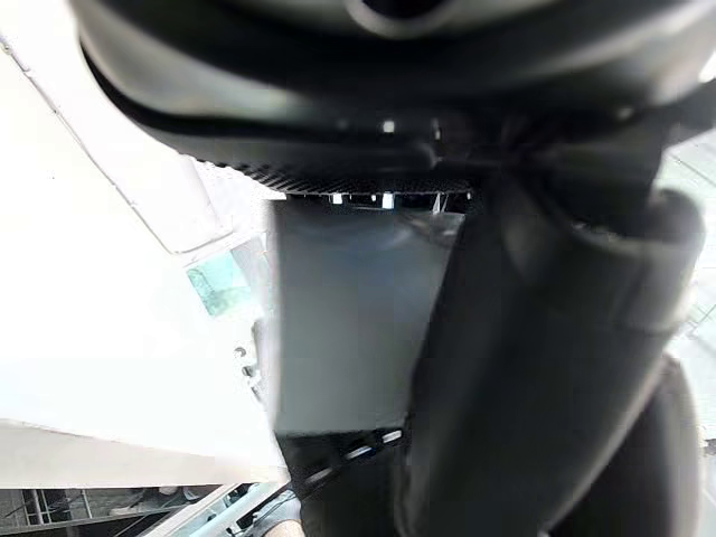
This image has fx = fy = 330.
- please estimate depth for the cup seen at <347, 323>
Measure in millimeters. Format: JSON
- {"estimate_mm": 70}
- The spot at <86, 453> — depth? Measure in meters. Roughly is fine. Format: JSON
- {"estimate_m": 0.18}
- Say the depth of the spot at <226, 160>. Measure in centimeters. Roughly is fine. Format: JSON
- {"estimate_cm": 6}
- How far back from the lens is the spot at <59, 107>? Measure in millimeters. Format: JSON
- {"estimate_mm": 498}
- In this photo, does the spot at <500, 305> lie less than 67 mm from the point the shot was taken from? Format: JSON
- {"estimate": true}
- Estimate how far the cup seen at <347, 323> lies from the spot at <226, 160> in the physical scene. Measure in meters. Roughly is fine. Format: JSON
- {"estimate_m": 0.04}
